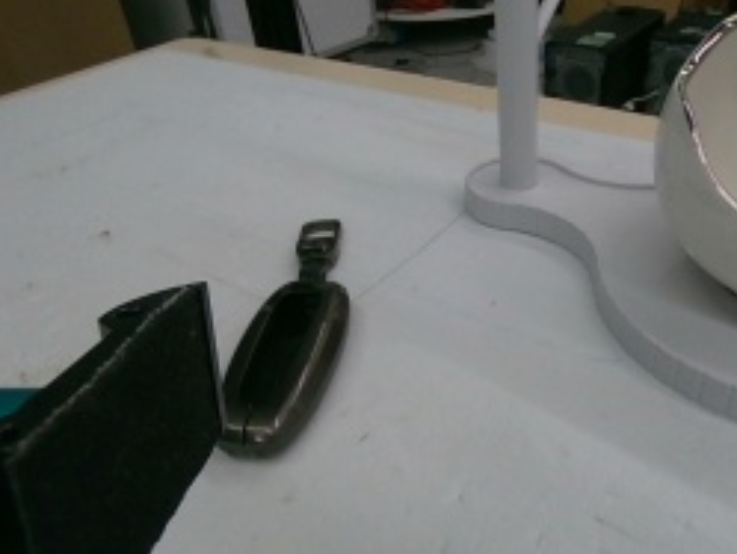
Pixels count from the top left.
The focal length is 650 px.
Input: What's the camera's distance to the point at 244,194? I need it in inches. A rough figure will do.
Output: About 16 in.
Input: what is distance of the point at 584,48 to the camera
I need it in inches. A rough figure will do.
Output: About 62 in.
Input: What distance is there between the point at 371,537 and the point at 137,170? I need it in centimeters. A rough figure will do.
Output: About 33 cm.
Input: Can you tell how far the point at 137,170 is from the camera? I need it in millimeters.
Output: About 447 mm.
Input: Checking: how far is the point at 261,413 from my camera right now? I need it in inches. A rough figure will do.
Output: About 9 in.
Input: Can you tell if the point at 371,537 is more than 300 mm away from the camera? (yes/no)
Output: No.
